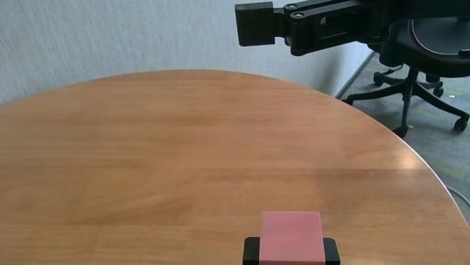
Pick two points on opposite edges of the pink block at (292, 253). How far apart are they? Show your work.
Actual size ≈ 3.0 cm
Edge pixels: (259, 253), (324, 253)
Apparent size = 324 − 259 = 65 px
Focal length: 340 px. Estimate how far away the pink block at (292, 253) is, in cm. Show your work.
Depth = focal length × actual size ÷ apparent size = 340 × 3.0 ÷ 65 = 15.7 cm
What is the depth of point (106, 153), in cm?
37.2
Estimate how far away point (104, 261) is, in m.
0.267
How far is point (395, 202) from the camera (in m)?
0.314
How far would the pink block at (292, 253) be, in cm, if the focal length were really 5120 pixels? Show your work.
Depth = focal length × actual size ÷ apparent size = 5120 × 3.0 ÷ 65 = 236.3 cm
